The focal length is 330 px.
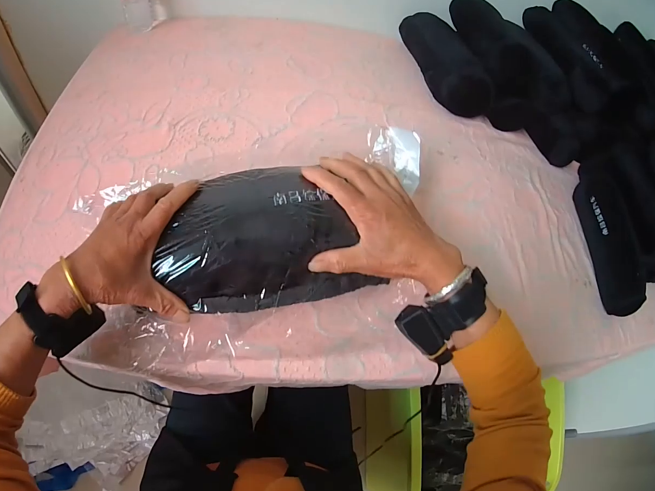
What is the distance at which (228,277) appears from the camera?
0.299 metres

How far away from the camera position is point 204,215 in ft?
0.950

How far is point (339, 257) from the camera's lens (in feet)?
1.043

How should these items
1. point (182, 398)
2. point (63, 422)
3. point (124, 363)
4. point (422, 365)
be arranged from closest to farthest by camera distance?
point (124, 363), point (422, 365), point (182, 398), point (63, 422)

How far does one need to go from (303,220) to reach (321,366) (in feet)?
0.530

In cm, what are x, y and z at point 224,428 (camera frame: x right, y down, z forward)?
(-14.7, 28.0, 43.4)

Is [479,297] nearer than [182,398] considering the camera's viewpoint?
Yes

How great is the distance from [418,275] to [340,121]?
328 mm

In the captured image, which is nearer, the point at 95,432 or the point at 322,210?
the point at 322,210

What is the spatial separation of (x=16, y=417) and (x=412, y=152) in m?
0.560

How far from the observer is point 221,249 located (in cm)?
28.8

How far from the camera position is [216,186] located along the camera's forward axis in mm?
312

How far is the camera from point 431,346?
0.316 m

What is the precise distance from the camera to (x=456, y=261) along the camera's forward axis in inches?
12.35

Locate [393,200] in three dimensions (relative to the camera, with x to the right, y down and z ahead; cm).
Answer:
(6.7, -4.5, 33.1)

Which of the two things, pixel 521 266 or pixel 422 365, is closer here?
pixel 422 365

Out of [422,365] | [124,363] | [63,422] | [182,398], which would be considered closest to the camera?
[124,363]

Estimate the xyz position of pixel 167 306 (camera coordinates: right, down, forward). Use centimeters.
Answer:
(-14.5, 5.6, 27.7)

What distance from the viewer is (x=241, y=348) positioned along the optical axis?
33.6 centimetres

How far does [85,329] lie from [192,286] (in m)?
0.119

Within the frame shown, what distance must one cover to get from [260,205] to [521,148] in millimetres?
643

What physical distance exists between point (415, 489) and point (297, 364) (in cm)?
48.8

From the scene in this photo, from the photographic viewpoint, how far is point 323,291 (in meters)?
0.333
